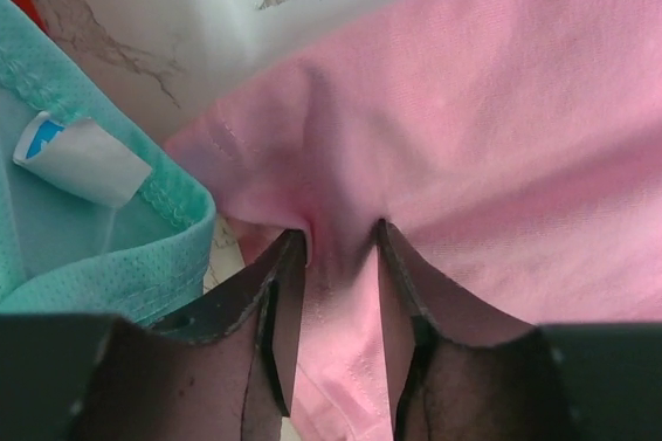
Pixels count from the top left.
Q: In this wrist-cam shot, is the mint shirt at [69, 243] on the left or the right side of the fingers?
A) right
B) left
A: B
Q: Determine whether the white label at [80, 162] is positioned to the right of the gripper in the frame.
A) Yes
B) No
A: B
